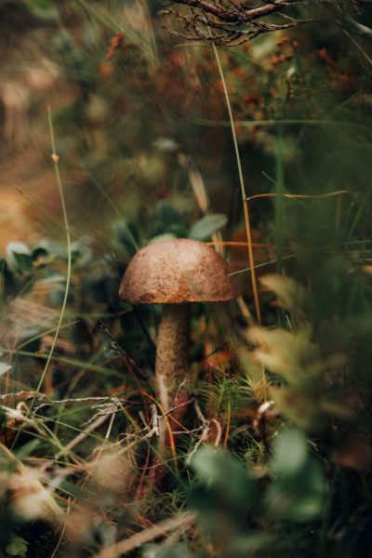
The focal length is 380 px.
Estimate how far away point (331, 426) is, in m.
0.15
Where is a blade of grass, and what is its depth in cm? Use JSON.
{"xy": [243, 185], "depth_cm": 25.2}
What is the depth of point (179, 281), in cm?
26.2
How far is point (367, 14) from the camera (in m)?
0.26
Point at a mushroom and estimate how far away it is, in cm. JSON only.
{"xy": [177, 292], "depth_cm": 26.2}
